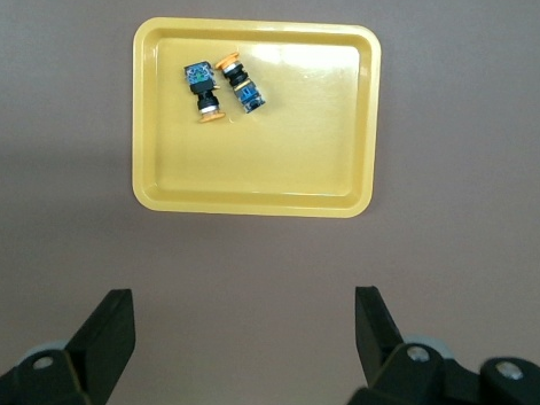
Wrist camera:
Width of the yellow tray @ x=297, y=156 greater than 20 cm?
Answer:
yes
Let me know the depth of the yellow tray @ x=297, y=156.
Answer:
I'd say 25.1 in.
